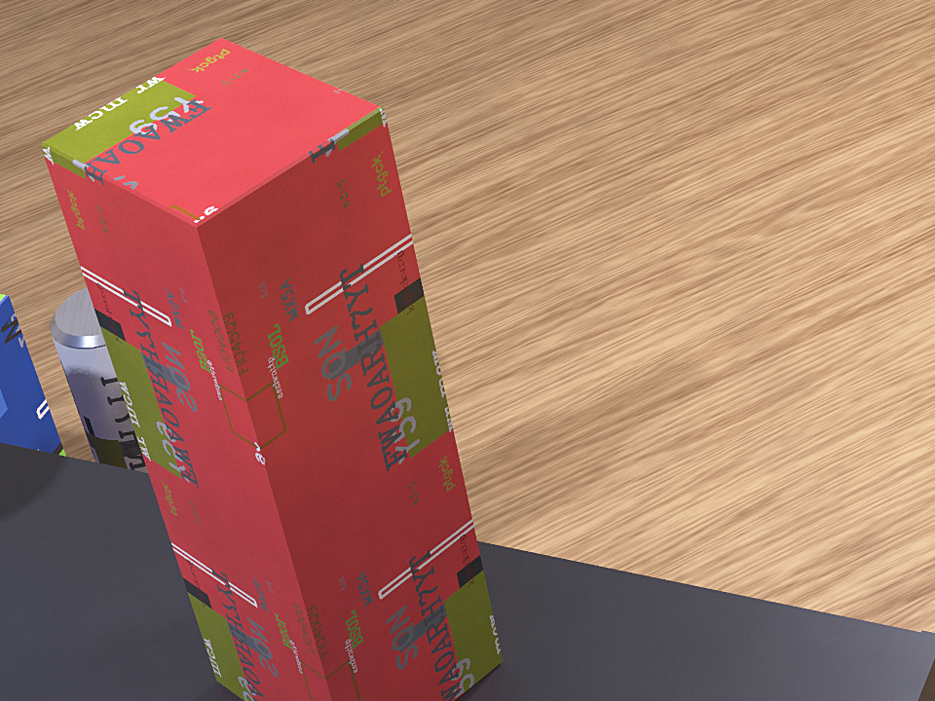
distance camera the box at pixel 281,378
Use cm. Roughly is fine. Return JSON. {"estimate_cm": 63}
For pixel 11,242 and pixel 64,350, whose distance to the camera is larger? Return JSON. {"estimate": "pixel 11,242"}
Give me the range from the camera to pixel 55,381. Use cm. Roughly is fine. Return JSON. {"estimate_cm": 132}
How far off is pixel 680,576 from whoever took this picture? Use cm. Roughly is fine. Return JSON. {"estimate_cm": 111}
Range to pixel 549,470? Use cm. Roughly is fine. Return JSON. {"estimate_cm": 119}
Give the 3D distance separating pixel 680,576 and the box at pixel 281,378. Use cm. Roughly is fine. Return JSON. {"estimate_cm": 51}
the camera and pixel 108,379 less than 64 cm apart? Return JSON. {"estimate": false}
